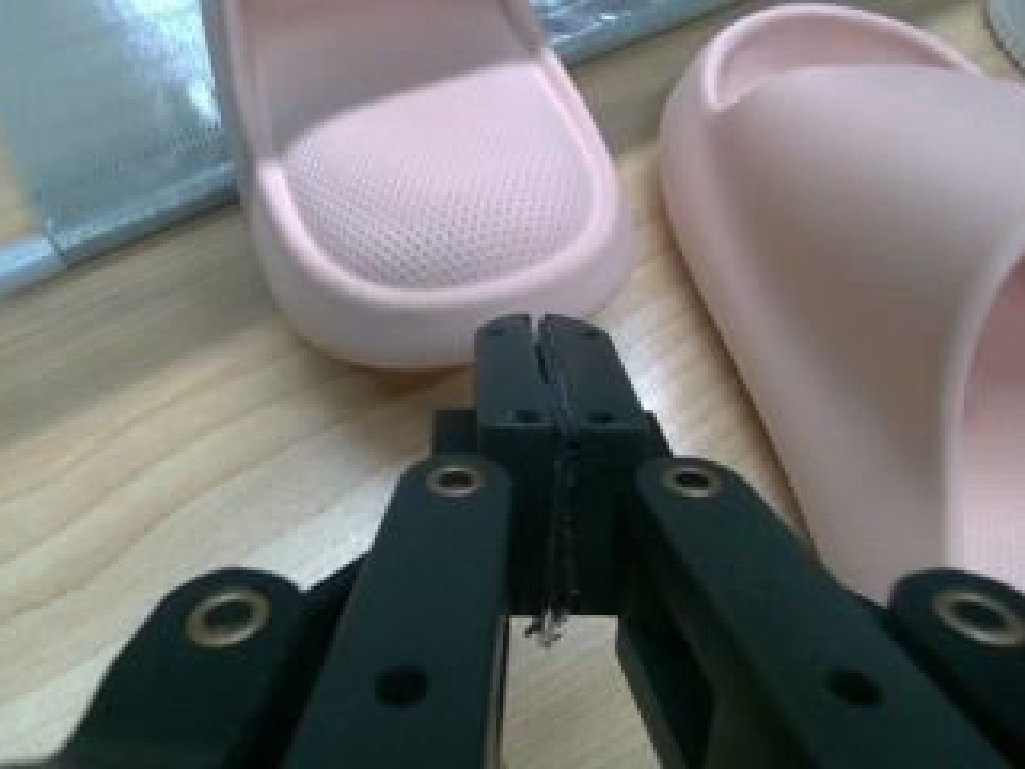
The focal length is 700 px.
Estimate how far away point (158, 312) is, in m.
0.19
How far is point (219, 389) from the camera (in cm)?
17.6
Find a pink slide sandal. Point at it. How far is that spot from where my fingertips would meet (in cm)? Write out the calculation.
Where the fingertips would meet: at (520, 354), depth ≈ 10.8 cm
Pink slide sandal: at (430, 190), depth ≈ 14.6 cm
Ahead = object depth - fingertip depth = 14.6 - 10.8 = 3.8 cm
Right of the fingertips ≈ -1.7 cm
Down from the fingertips ≈ -3.6 cm
Straight-line distance = √(ahead² + right² + down²) = √(3.8² + (-1.7)² + (-3.6)²) = 5.5 cm
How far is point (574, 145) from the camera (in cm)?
15.9
